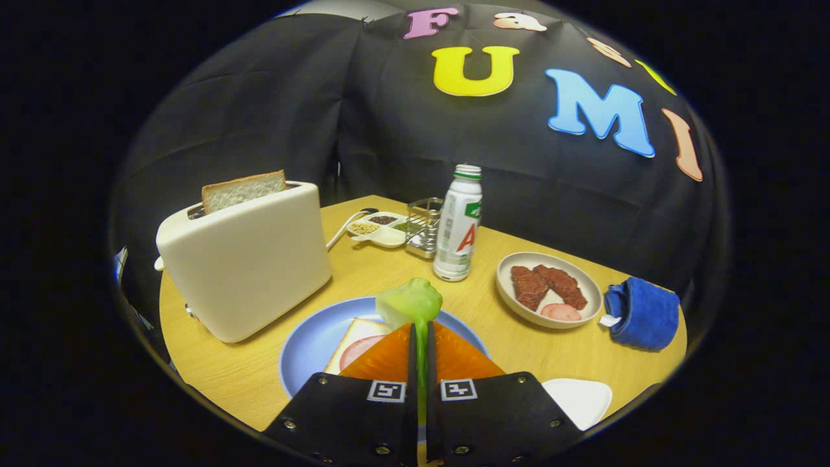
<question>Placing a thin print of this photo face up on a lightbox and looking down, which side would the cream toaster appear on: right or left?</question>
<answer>Left.</answer>
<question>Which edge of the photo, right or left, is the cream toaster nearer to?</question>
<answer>Left.</answer>
